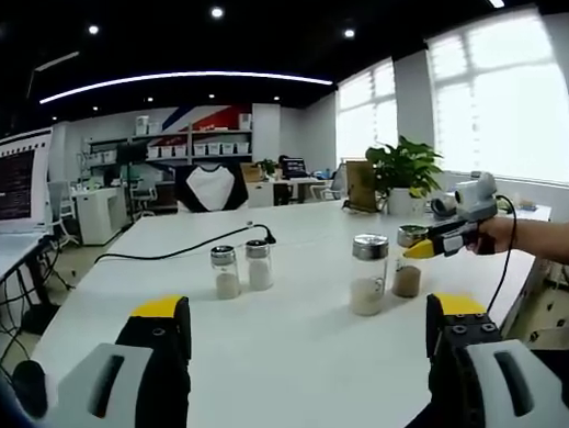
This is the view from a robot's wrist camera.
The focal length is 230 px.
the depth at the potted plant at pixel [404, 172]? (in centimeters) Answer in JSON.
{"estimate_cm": 88.5}

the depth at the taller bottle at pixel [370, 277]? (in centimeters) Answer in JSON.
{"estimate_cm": 30.2}

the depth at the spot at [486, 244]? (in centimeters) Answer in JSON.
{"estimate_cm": 26.0}

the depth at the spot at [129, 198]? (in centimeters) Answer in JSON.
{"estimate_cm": 312.6}

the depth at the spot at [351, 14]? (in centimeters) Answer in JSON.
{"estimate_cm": 200.6}

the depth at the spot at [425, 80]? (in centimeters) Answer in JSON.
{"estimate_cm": 206.7}

